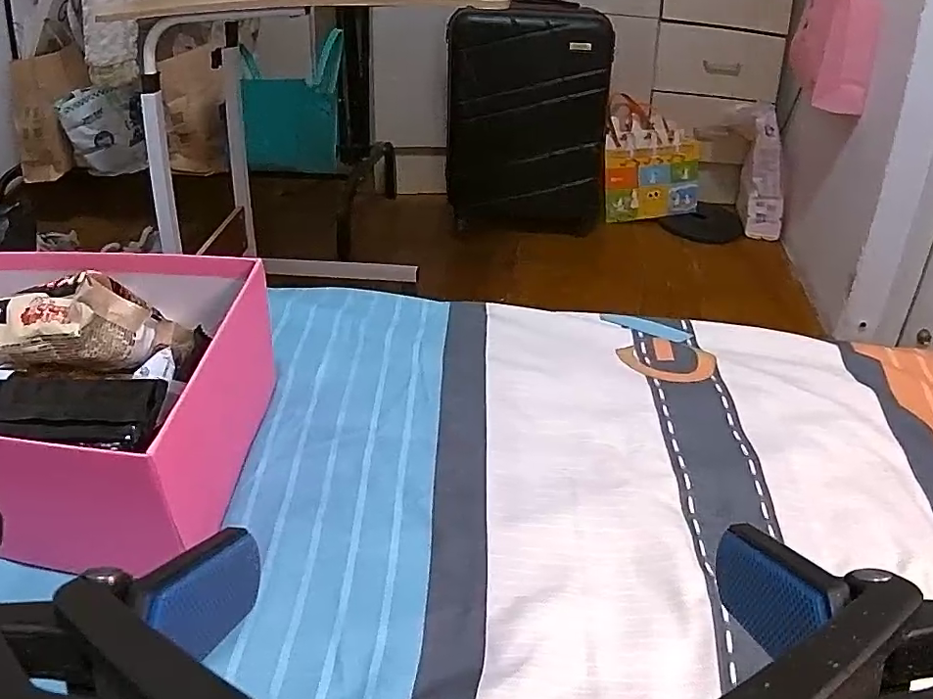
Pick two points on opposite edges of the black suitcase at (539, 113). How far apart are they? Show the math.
True span ≈ 35.7 cm
Edge pixels: (446, 111), (609, 116)
Apparent span = √((609 - 446)² + (116 - 111)²) = 163 px
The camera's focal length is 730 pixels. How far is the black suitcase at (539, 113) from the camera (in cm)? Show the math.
Depth = focal length × true span / apparent span = 730 × 35.7 / 163 = 159.9 cm
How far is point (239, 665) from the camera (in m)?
0.340
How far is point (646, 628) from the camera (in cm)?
36.4
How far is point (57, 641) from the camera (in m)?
0.074
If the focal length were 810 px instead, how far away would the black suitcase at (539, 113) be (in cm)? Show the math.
Depth = focal length × true span / apparent span = 810 × 35.7 / 163 = 177.4 cm
